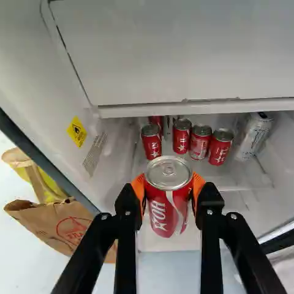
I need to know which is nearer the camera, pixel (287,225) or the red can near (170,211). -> The red can near (170,211).
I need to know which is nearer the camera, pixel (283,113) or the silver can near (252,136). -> Pixel (283,113).
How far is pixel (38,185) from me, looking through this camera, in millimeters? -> 797 mm.
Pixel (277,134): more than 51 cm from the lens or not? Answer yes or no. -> No.
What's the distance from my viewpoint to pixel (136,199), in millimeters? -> 142 mm.
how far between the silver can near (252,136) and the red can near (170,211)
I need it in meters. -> 0.314 m.
